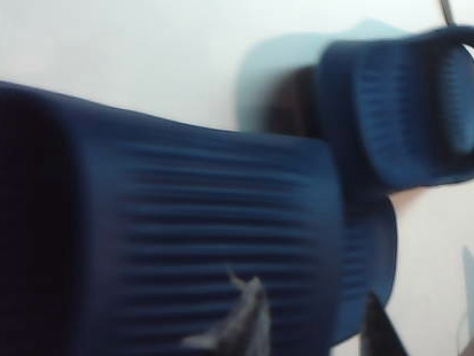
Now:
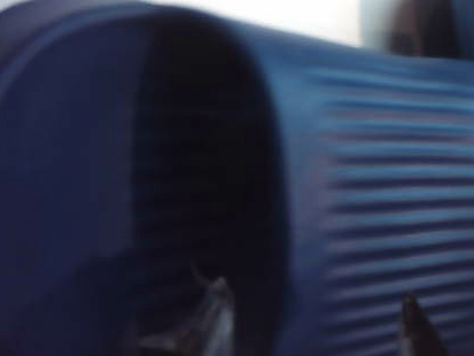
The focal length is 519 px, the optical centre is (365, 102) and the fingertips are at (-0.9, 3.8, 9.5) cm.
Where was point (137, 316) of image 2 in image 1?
out of view
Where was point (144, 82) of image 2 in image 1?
out of view
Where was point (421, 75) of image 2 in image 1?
[237, 149]
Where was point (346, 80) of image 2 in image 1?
[152, 153]
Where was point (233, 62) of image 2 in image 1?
[51, 133]
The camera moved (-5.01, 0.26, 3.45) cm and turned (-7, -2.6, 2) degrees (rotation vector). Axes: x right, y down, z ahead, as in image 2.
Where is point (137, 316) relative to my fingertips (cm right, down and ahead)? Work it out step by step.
Same point in image 1: out of view, so can't triangulate
Estimated depth ≈ 11.0 cm
Right of the camera = (x − centre x) × depth ÷ focal length = (137 − 365) × 11.0 ÷ 519 = -4.8 cm
Down from the camera = (y − centre y) × depth ÷ focal length = (316 − 102) × 11.0 ÷ 519 = 4.5 cm
From the fingertips = (right, down, depth) − fingertips = (-4.8, 4.5, 11.0) − (-0.9, 3.8, 9.5) = (-3.9, 0.7, 1.5) cm
Between the fingers? maybe
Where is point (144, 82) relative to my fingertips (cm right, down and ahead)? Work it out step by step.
Same point in image 1: out of view, so can't triangulate
Estimated depth ≈ 11.4 cm
Right of the camera = (x − centre x) × depth ÷ focal length = (144 − 365) × 11.4 ÷ 519 = -4.9 cm
Down from the camera = (y − centre y) × depth ÷ focal length = (82 − 102) × 11.4 ÷ 519 = -0.4 cm
From the fingertips = (right, down, depth) − fingertips = (-4.9, -0.4, 11.4) − (-0.9, 3.8, 9.5) = (-4.0, -4.2, 1.9) cm
Between the fingers? no
